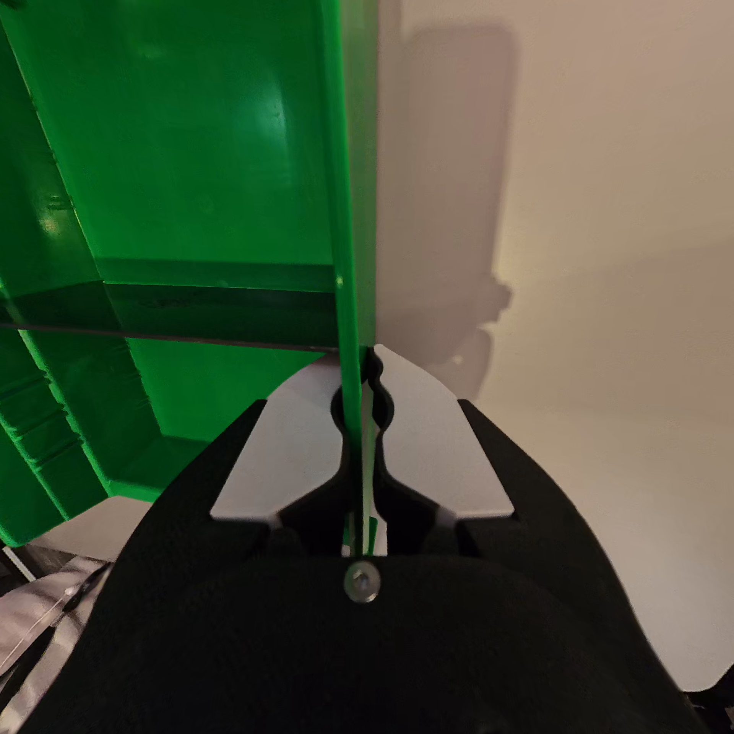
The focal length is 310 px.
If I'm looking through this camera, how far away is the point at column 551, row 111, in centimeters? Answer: 12.3 cm.
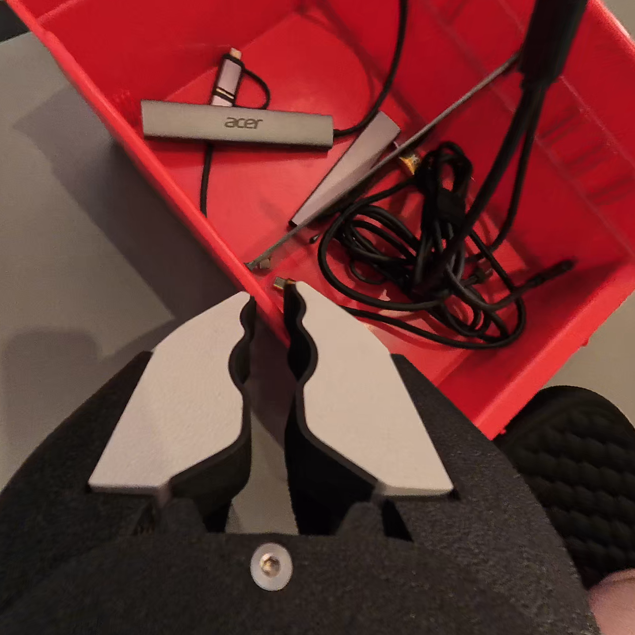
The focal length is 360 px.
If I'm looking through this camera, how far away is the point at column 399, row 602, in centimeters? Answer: 4.8 cm.
